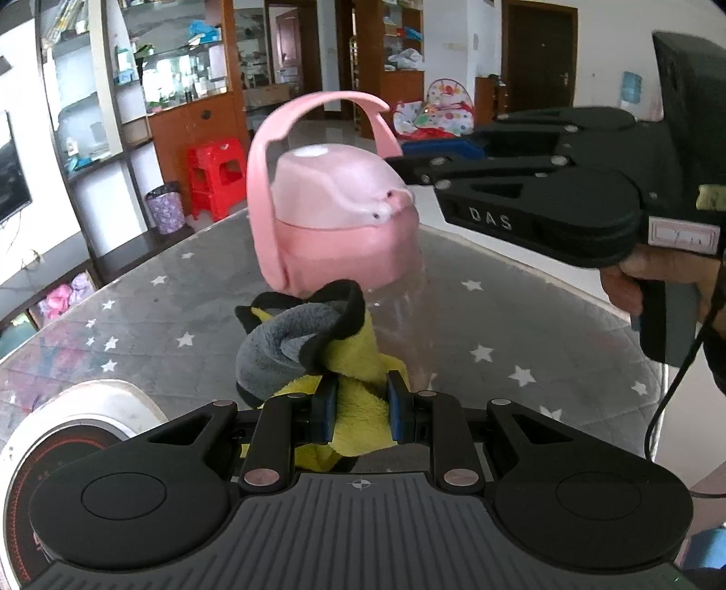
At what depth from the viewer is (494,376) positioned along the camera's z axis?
0.963 feet

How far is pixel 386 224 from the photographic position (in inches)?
6.39

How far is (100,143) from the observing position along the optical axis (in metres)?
1.277

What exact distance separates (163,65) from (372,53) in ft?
7.466

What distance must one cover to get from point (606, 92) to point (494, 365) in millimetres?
4660

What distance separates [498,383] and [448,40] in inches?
166.73

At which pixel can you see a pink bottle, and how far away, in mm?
(336, 218), 159 mm

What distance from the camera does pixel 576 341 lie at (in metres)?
0.317

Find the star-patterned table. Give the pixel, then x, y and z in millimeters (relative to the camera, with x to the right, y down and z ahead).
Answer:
(522, 345), at (166, 49, 320)

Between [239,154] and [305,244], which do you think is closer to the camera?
[305,244]

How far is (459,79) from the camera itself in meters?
3.250

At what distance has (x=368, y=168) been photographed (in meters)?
0.163

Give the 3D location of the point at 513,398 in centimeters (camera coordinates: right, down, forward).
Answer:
(13.6, 9.0, 27.3)

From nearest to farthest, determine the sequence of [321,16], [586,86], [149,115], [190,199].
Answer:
[149,115] → [190,199] → [586,86] → [321,16]

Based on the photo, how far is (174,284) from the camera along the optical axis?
16.83 inches

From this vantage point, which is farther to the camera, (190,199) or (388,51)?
(388,51)

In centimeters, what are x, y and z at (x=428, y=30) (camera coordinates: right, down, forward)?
(80.5, -322.7, 308.3)

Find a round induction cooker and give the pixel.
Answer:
(68, 436)

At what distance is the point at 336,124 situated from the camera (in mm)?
4310

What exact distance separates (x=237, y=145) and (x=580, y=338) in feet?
7.164
